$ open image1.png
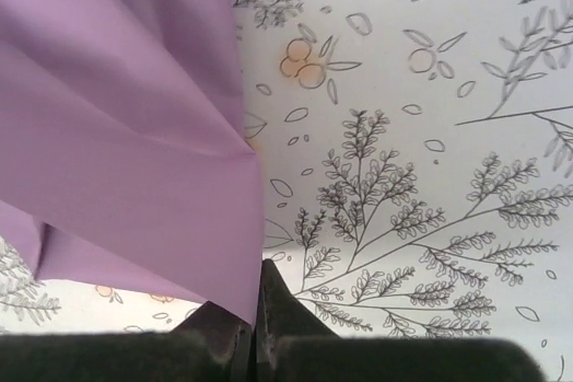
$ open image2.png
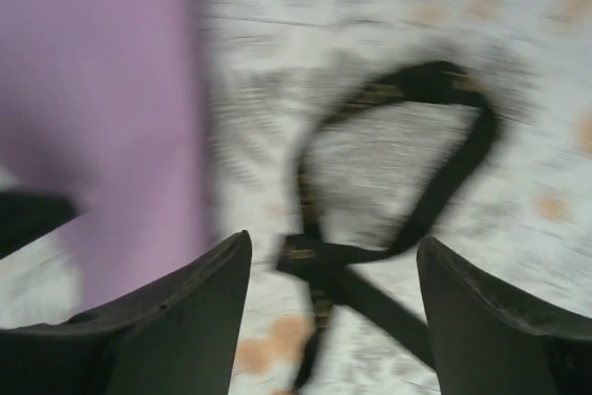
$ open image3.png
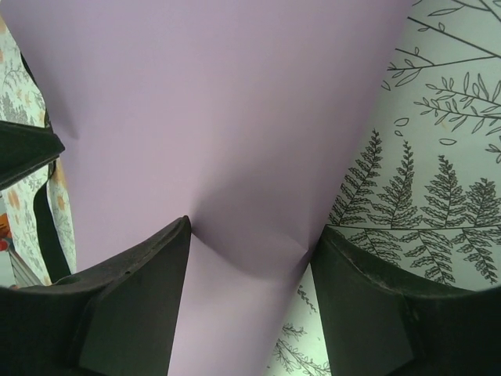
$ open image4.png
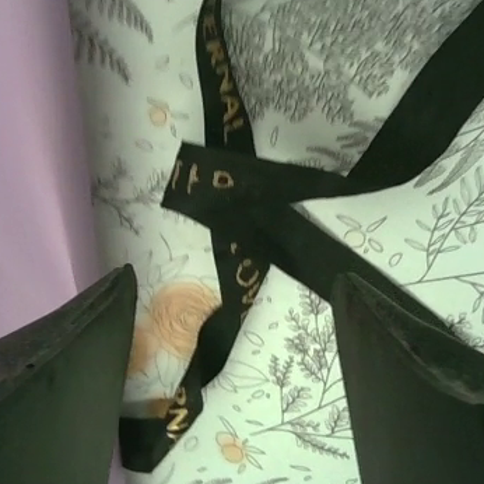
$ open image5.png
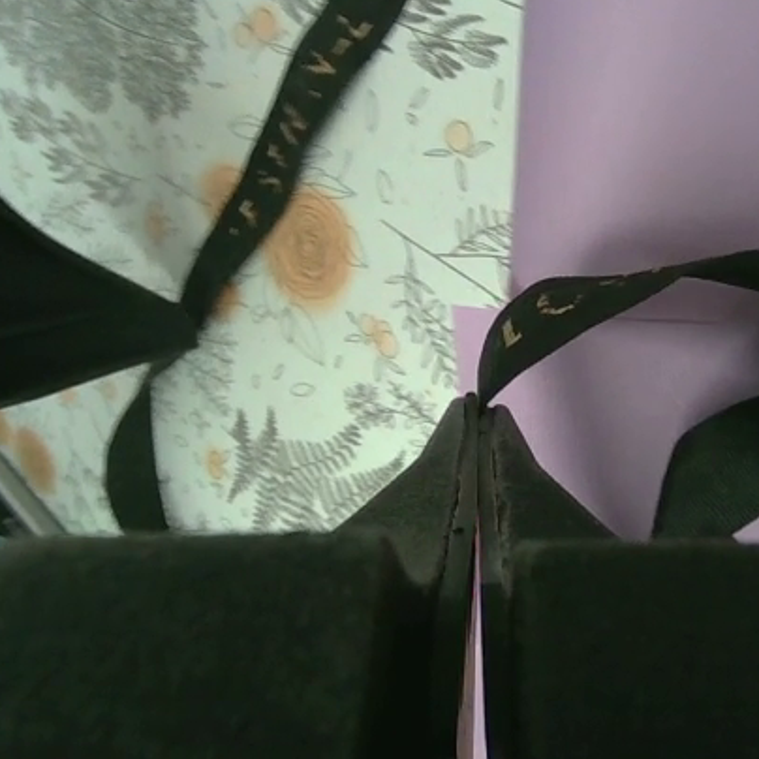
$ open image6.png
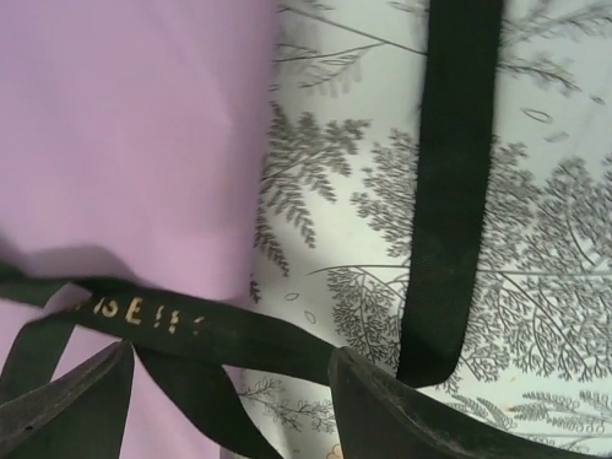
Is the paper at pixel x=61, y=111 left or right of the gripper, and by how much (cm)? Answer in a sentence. I'd say 7.1 cm left.
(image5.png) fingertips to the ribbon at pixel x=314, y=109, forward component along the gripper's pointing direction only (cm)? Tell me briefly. 13.5 cm in the pointing direction.
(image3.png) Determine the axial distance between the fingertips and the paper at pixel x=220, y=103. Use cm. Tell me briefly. About 4.2 cm, forward only.
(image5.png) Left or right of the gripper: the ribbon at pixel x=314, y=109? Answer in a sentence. The answer is left.
